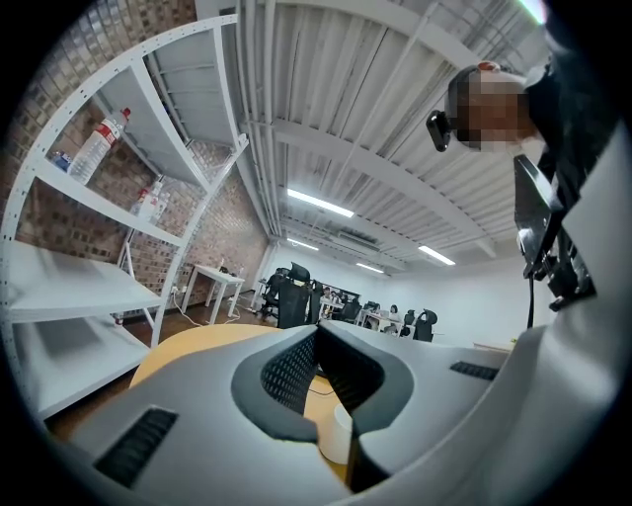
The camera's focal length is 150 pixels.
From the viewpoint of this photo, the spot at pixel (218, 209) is 182.9 centimetres away.
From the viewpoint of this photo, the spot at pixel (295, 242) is 422.7 centimetres away.
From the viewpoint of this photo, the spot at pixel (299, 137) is 148.4 centimetres away.
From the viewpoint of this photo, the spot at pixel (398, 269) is 423.8 centimetres away.
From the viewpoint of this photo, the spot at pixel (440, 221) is 233.9 centimetres away.
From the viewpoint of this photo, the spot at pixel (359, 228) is 319.9 centimetres away.
